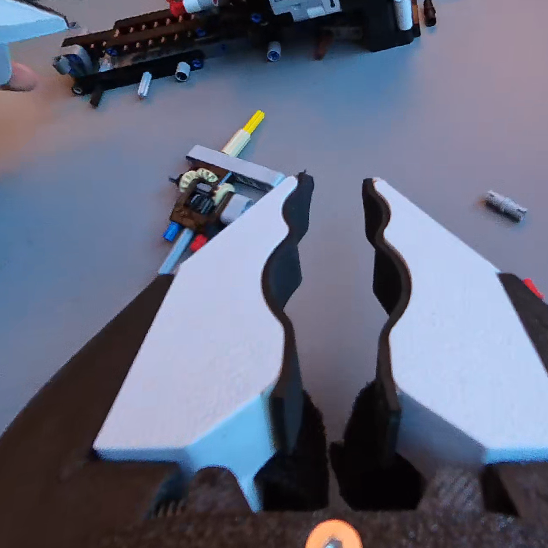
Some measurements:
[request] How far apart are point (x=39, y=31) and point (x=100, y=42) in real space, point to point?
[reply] About 9.1 cm apart.
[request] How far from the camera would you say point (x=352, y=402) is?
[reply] Point (x=352, y=402) sits about 16.3 cm away.
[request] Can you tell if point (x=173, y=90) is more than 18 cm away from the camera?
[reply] yes
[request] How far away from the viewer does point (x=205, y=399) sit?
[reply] Around 7.4 cm.
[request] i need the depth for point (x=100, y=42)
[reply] About 28.4 cm.
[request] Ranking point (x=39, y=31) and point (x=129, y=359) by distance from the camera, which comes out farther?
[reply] Point (x=39, y=31) is the more distant one.
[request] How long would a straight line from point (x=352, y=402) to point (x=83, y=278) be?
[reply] 14.1 cm
